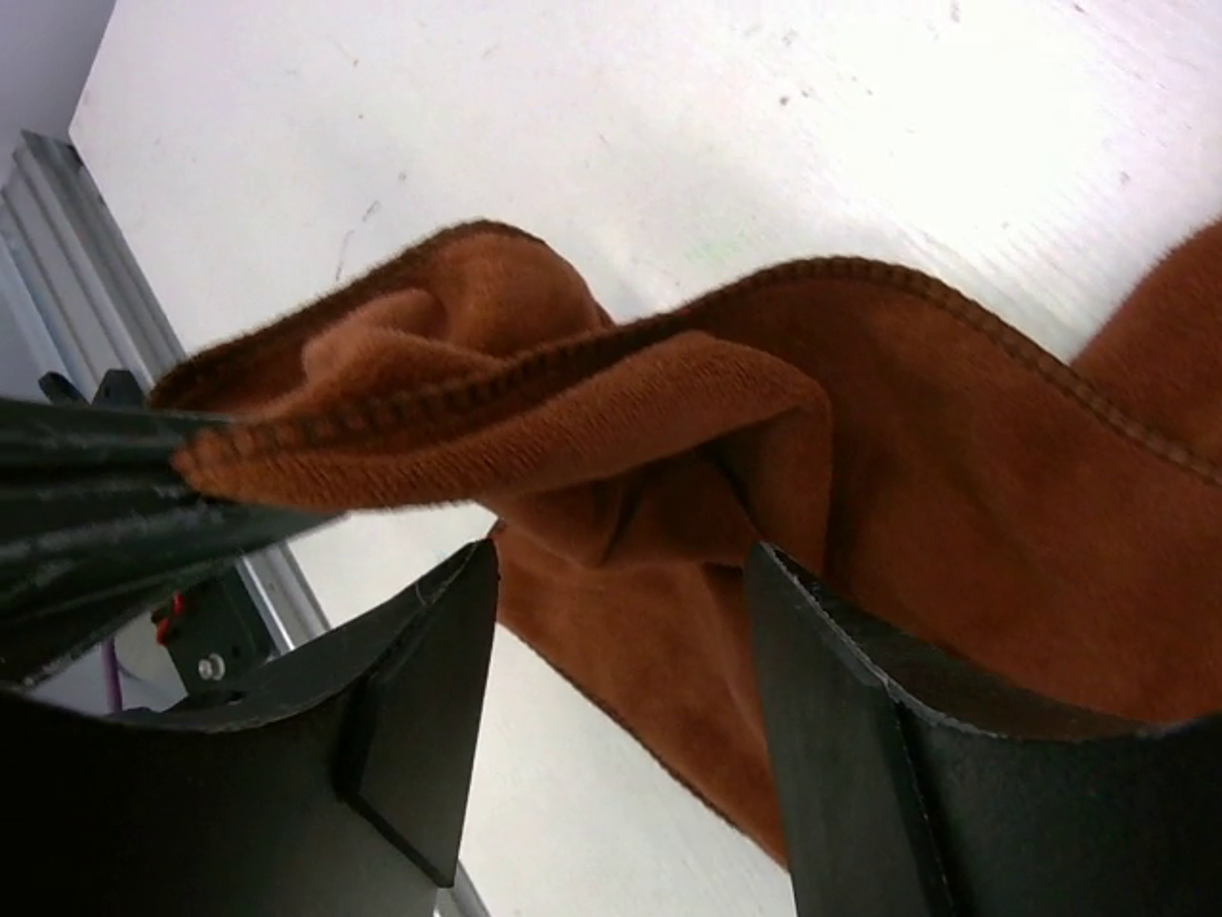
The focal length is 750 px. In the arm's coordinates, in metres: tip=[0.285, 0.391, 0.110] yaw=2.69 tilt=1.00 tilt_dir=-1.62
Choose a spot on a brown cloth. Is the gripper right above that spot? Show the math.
Brown cloth: pixel (1016, 505)
Where the gripper would land: (713, 544)
Offset right in the picture ≈ 0.066 m
Offset up in the picture ≈ 0.010 m
Picture right, in the arm's axes = (cos(yaw), sin(yaw)) = (cos(2.69), sin(2.69)) = (-0.900, 0.436)
Picture up, in the arm's axes = (-sin(yaw), cos(yaw)) = (-0.436, -0.900)
Move = offset right * picture right + offset up * picture up = 0.066 * (-0.900, 0.436) + 0.010 * (-0.436, -0.900) = (-0.064, 0.020) m
Goal = tip + move = (0.285, 0.391) + (-0.064, 0.020) = (0.221, 0.411) m
Length of the move = sqrt((-0.064)^2 + 0.020^2) = 0.067 m
Lined up (within 0.02 m)? 0.067 >= 0.02, so no
